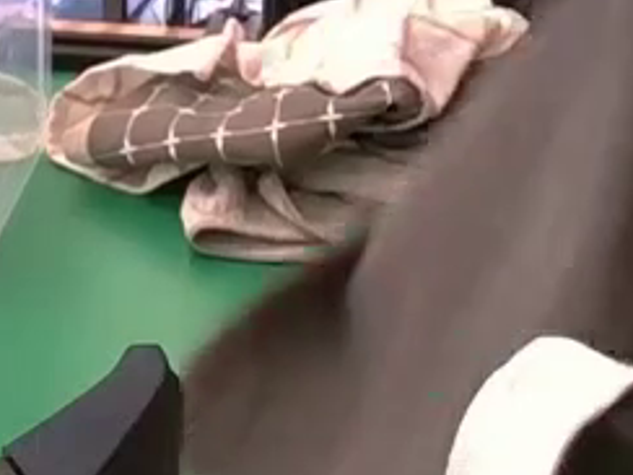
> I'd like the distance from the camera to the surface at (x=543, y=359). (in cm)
Looks like 10 centimeters.
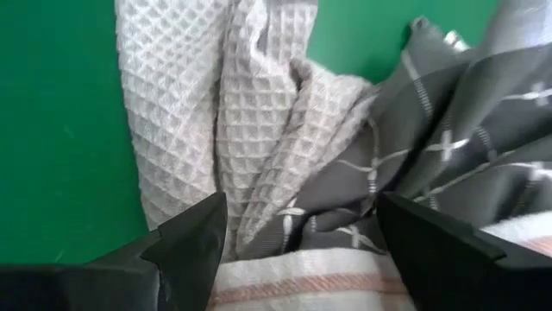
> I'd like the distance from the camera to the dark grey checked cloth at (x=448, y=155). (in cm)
Looks like 10 centimeters.
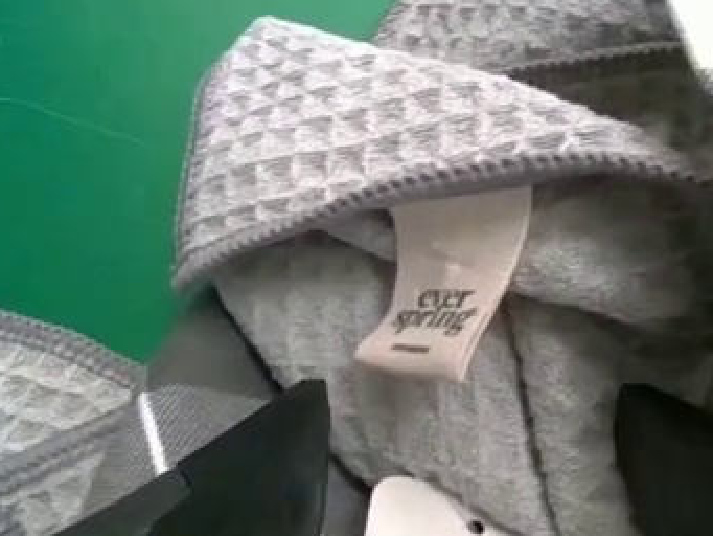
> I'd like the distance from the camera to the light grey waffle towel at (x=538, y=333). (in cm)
Looks like 11 centimeters.
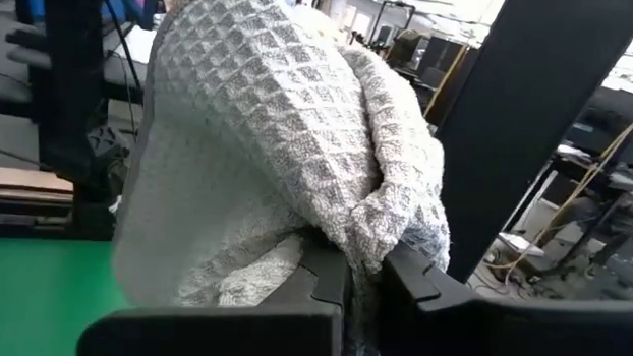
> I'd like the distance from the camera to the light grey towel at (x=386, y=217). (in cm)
Looks like 8 centimeters.
